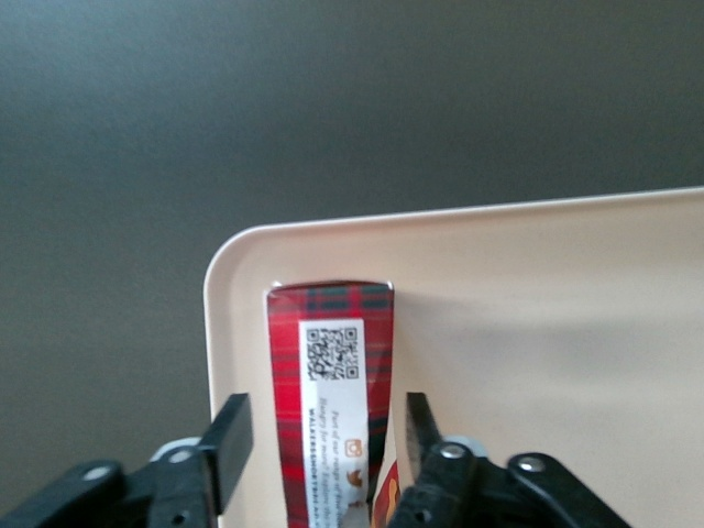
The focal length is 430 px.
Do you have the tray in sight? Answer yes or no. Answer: Yes.
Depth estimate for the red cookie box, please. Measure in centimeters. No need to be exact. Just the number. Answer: 13
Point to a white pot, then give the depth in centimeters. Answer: Not visible.
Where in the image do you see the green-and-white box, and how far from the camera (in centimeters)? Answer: Green-and-white box not visible.
